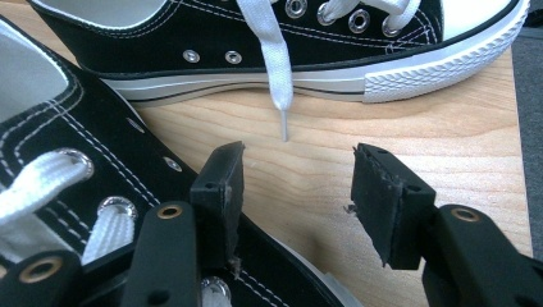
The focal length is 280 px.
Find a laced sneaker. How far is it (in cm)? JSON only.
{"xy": [174, 50], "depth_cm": 13.8}
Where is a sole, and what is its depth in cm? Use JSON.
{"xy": [404, 78], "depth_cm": 14.1}
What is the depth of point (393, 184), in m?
0.07
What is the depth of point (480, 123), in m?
0.15
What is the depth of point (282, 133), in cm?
15.8
